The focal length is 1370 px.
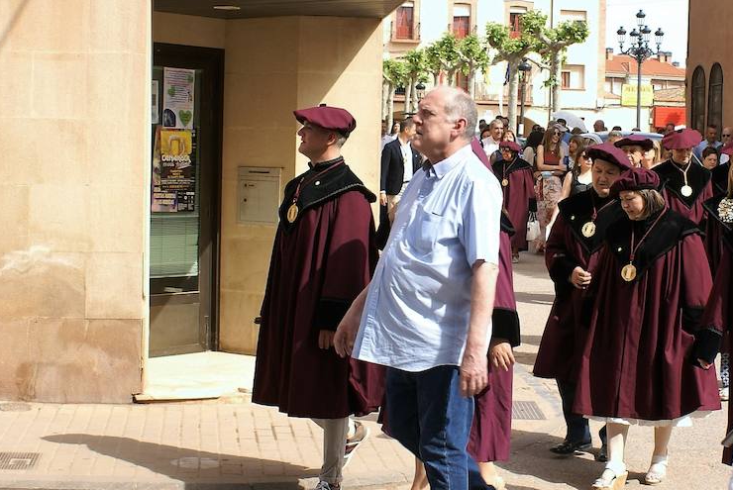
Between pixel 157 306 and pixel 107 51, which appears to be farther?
pixel 157 306

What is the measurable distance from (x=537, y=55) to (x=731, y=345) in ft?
236

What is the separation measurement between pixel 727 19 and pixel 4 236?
22.0 metres

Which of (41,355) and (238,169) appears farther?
(238,169)

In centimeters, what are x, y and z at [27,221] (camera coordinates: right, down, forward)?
(-219, -15, 892)

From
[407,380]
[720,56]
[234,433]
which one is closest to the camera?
[407,380]

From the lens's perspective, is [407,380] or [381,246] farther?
[381,246]

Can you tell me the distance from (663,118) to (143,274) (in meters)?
71.5

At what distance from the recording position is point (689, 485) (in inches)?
288

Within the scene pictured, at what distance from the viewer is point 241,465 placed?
728 cm

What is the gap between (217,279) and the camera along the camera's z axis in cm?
1077

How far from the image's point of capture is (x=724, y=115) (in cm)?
2837

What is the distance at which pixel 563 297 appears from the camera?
7478 mm

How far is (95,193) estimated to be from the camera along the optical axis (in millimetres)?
8909

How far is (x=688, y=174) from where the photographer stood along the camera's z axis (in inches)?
391

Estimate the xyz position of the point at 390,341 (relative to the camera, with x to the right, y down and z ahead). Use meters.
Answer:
(0.09, 0.36, 5.19)

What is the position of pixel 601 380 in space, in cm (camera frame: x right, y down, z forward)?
(120, 69, 693)

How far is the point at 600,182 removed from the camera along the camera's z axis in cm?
730

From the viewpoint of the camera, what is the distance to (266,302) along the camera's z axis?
6.89m

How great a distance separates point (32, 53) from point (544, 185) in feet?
29.8

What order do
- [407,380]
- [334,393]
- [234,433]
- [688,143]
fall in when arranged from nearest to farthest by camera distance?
[407,380] < [334,393] < [234,433] < [688,143]

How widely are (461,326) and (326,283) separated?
140 centimetres

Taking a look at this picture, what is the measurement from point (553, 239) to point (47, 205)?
11.1 feet
